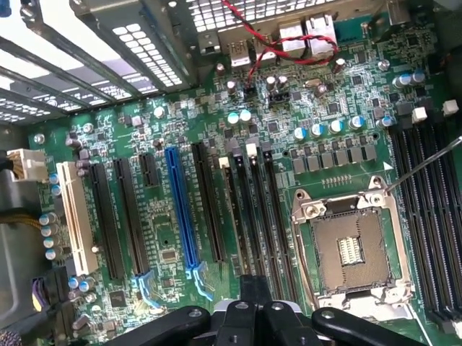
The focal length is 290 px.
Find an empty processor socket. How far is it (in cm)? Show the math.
Pixel: (353, 248)
Edges: (344, 212), (357, 290)
Span in the image = sqrt((357 - 344)^2 + (290 - 212)^2) = 79 px
Physical span: about 5.8 cm
Depth = focal length * physical span / span in the image = 290 * 5.8 / 79 = 21.3 cm
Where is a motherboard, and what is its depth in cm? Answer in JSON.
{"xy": [332, 94], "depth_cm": 21.1}
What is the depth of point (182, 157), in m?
0.219
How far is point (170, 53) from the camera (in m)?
0.159
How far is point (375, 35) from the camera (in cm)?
20.3
